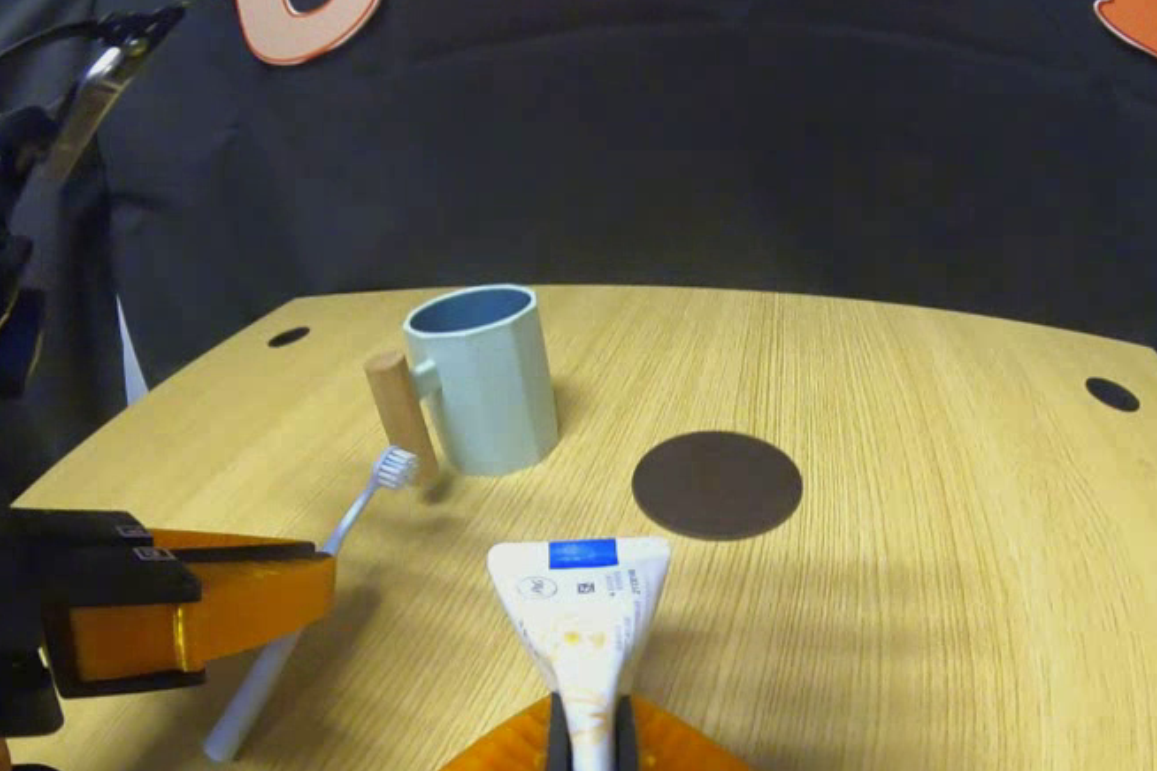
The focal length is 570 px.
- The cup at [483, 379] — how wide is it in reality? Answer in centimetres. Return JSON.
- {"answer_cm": 10.1}
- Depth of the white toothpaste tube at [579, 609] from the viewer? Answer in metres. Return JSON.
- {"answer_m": 0.149}
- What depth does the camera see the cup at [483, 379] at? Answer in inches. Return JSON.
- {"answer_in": 12.4}
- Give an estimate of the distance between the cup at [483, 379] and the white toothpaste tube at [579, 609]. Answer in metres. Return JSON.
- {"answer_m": 0.202}
